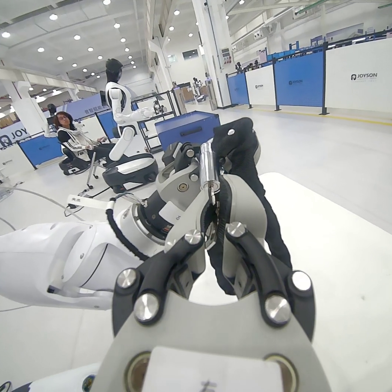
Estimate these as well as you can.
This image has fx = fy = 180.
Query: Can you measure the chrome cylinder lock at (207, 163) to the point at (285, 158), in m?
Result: 2.325 metres
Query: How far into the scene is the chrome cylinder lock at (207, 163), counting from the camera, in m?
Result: 0.146 metres
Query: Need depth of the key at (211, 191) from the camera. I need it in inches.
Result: 4.8 inches
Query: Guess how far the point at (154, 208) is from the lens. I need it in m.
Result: 0.194 metres
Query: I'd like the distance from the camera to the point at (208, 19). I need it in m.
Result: 3.788 metres
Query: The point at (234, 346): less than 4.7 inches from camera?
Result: Yes
